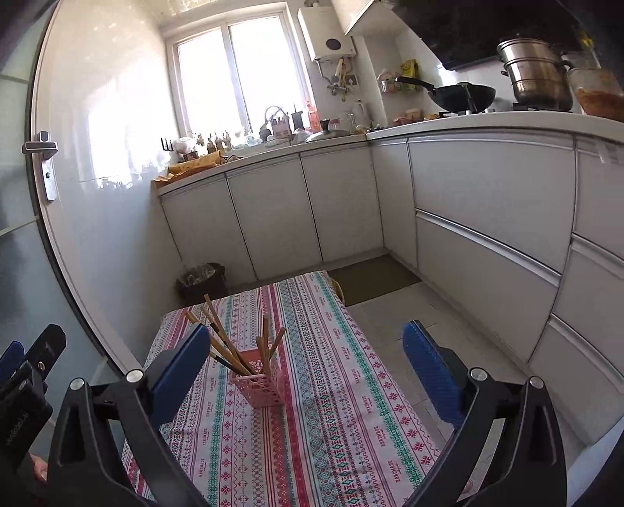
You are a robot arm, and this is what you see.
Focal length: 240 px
- Which one's nearer, the surface at [254, 328] or the surface at [262, 146]?
- The surface at [254, 328], I think.
- Which one's nearer, the surface at [125, 319] or the surface at [367, 264]?
- The surface at [125, 319], I think.
- Which one's nearer, the surface at [345, 366] or the surface at [466, 154]?
- The surface at [345, 366], I think.
- Need depth of the surface at [513, 273] from the camera. In m, please.
- That's 0.511 m.
- Report the point-to-point distance between the surface at [513, 273] and the surface at [262, 146]. In m, please.
- Best guess: 1.681 m.
- Say how far the surface at [466, 154] is from the surface at [345, 366]. In m, please.
- 0.700 m
- Can you estimate how far the surface at [125, 319] is from the surface at [254, 328]? In m, please.
- Roughly 0.490 m.
